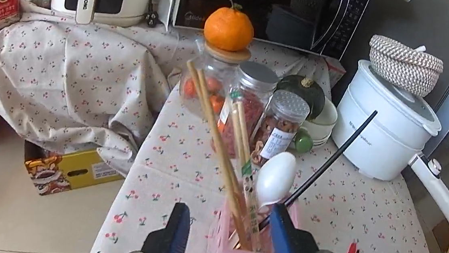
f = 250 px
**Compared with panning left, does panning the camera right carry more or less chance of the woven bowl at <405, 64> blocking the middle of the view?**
more

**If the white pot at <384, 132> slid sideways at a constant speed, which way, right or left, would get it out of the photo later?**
left

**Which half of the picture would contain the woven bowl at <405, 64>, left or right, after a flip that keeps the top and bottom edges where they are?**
left

